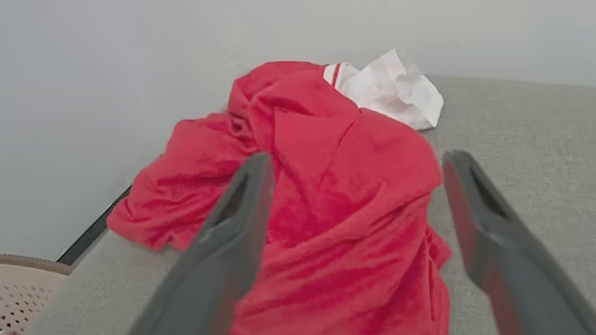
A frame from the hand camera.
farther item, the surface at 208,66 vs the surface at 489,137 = surface at 208,66
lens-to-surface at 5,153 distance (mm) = 710
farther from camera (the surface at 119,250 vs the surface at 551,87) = surface at 551,87
